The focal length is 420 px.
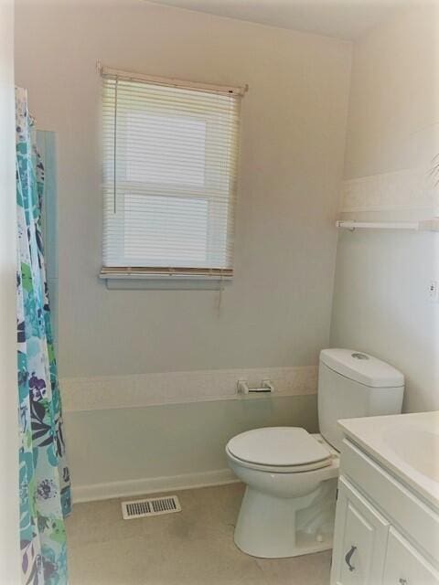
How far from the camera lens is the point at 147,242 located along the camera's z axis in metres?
2.02

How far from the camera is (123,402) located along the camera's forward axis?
83.2 inches

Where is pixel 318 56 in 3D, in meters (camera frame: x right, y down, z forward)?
(0.50, -1.19, 2.12)

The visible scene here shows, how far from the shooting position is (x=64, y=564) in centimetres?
119

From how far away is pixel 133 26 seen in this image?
1867 millimetres

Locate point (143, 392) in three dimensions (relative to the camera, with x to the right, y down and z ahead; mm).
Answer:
(-386, 506, 2133)

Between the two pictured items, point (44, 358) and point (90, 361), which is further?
point (90, 361)

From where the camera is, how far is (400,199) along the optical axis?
1.84 meters

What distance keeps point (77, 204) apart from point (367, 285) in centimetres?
143

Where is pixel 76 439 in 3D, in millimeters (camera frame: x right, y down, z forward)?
(-705, 723, 2078)

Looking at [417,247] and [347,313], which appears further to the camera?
[347,313]

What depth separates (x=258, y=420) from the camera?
233 cm

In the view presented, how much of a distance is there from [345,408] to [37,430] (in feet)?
4.11

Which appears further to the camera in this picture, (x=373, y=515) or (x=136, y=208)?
(x=136, y=208)

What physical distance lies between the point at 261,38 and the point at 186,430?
6.57 feet

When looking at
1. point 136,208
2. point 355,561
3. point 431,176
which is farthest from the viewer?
point 136,208

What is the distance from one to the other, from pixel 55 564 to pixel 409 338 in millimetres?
1503

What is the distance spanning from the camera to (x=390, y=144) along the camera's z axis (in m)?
1.91

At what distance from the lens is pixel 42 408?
1.15 m

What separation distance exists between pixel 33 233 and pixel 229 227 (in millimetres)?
1073

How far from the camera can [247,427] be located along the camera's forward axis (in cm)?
232

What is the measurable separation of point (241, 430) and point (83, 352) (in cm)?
95

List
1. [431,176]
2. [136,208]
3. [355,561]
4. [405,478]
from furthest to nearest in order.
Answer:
[136,208] → [431,176] → [355,561] → [405,478]
